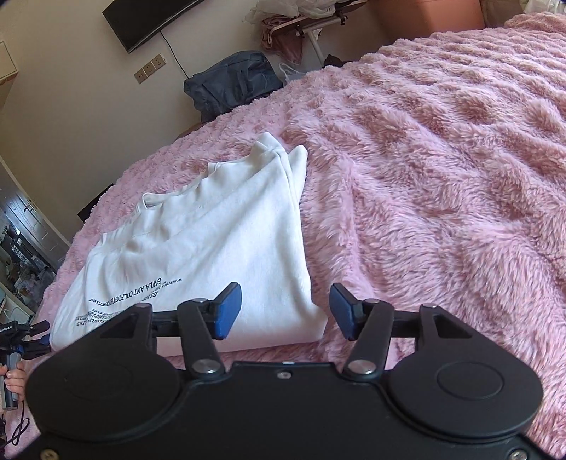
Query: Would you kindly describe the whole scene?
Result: A black gripper with two blue-padded fingers is held over a bed with a fluffy pink cover, where a white garment is laid out. Behind the bed is a pale wall with sockets and a dark screen, along with a dark bag and some other items. At the left edge, a hand is holding another dark device.
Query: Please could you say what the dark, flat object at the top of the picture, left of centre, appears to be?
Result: A wall-mounted screen, probably a TV
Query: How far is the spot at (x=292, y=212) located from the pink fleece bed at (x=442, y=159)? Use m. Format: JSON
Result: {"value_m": 0.159}
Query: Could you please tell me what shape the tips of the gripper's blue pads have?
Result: Rounded, tapering tips
